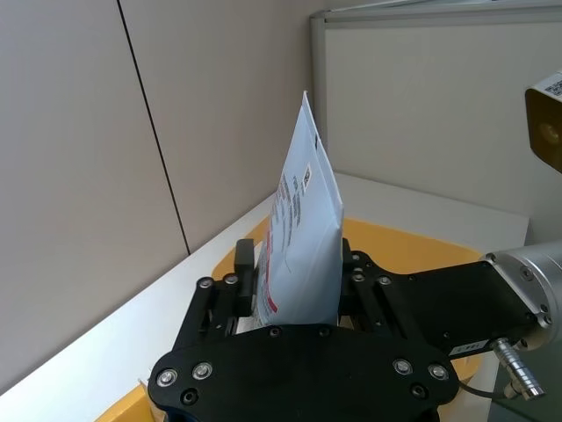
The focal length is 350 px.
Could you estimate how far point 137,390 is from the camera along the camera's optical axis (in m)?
0.35

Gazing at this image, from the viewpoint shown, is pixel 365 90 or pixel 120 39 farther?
pixel 365 90

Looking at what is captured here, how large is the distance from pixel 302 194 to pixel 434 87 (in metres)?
0.69

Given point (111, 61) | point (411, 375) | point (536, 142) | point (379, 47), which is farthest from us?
point (379, 47)

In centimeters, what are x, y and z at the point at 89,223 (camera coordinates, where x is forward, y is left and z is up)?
(46.8, 26.0, -1.6)

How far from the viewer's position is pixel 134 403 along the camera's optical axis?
0.33 metres

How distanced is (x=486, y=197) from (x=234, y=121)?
1.838 ft

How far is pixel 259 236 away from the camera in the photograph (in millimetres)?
505

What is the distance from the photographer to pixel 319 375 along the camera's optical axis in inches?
4.04

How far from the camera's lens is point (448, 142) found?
738 millimetres

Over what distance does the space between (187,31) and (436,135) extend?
0.54 metres

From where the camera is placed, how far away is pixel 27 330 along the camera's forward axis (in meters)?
0.44

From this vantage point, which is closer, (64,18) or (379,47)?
(64,18)

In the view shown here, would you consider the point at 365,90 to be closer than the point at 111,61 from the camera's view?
No

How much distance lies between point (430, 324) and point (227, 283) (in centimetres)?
9.7

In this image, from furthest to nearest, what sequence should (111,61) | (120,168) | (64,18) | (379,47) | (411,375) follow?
1. (379,47)
2. (120,168)
3. (111,61)
4. (64,18)
5. (411,375)

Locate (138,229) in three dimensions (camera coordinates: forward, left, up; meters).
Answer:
(0.545, 0.224, -0.028)

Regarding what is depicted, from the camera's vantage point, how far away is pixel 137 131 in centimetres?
49.1

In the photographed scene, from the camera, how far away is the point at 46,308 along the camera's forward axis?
1.475 ft

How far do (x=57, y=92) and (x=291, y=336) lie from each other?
1.352 feet

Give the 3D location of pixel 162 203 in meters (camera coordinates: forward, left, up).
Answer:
(0.571, 0.195, 0.014)

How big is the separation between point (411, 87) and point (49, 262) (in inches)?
28.31

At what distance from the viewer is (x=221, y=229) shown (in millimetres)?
728
